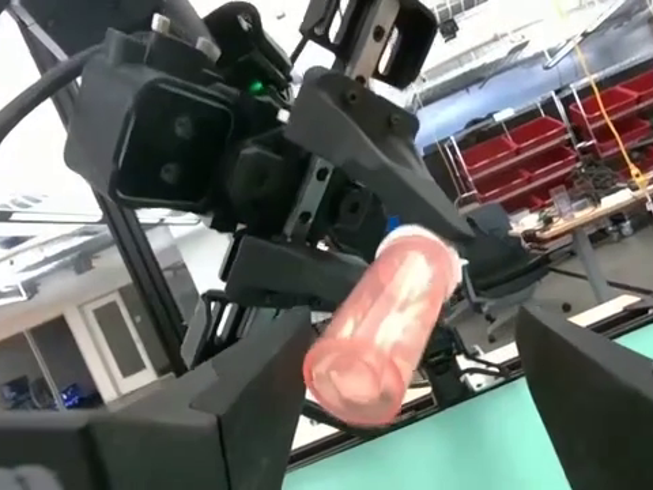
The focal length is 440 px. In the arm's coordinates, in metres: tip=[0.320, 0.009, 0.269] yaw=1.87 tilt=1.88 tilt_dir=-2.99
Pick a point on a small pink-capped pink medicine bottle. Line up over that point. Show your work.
Small pink-capped pink medicine bottle: at (361, 362)
Spot straight below the gripper: (413, 321)
Error right in the image ~ -0.013 m
Error up in the image ~ -0.021 m
Image right, in the arm's axes = (cos(yaw), sin(yaw)) = (cos(1.87), sin(1.87)) = (-0.295, 0.956)
Image up, in the arm's axes = (-sin(yaw), cos(yaw)) = (-0.956, -0.295)
Move = error right * image right + error up * image up = -0.013 * (-0.295, 0.956) + (-0.021) * (-0.956, -0.295) = (0.024, -0.006) m
New position = tip + move = (0.320, 0.009) + (0.024, -0.006) = (0.344, 0.003) m
Length of the move = sqrt(0.024**2 + (-0.006)**2) = 0.025 m
Already lined up (within 0.02 m)? 0.025 >= 0.02, so no
